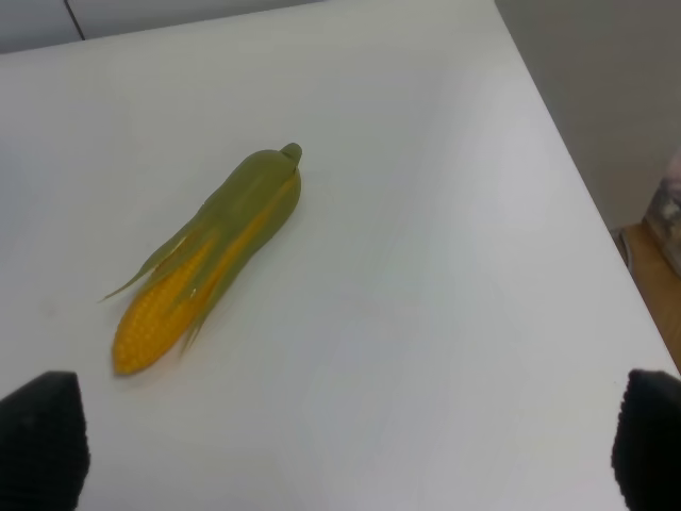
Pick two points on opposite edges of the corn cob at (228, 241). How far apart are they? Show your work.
Physical size ~ 17.1 cm
Opposite edges: (113, 355), (299, 172)
Size in the image = sqrt((299 - 113)**2 + (355 - 172)**2) = 261 px
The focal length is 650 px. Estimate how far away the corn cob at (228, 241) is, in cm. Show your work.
Depth = focal length * physical size / size in the image = 650 * 17.1 / 261 = 42.6 cm
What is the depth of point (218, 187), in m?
0.453
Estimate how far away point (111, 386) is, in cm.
40.1
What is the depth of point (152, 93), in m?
0.574
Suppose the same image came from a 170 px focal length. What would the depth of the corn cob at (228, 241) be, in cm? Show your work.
Depth = focal length * physical size / size in the image = 170 * 17.1 / 261 = 11.1 cm
